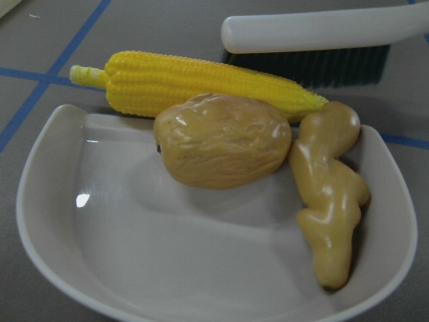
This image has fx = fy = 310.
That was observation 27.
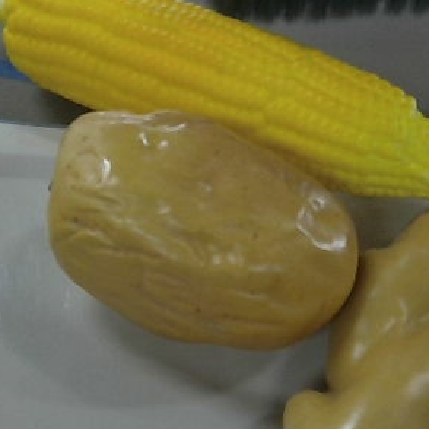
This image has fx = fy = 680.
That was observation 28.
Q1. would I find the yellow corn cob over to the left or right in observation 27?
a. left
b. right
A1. a

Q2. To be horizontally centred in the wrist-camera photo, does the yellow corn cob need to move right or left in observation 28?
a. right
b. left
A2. a

